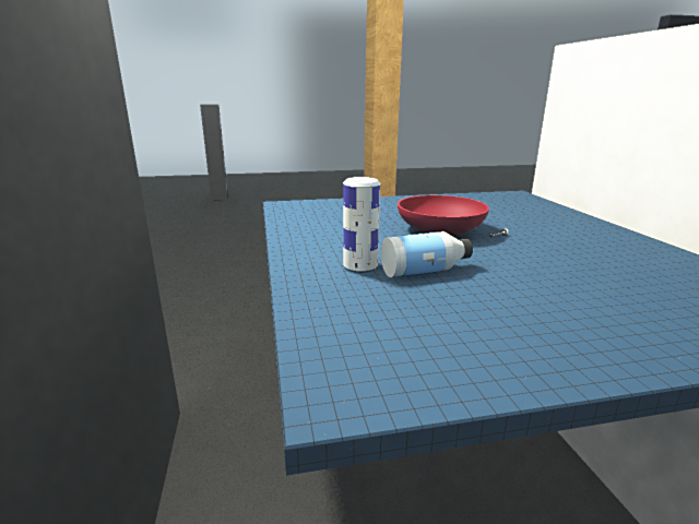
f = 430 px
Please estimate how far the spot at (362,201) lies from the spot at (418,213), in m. Approximately 0.193 m
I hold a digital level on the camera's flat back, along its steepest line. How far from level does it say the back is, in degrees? Approximately 68 deg
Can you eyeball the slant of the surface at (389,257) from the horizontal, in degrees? Approximately 90 deg
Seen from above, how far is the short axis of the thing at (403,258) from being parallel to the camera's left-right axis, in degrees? Approximately 72 deg
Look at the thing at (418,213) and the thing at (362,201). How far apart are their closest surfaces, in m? Approximately 0.133 m
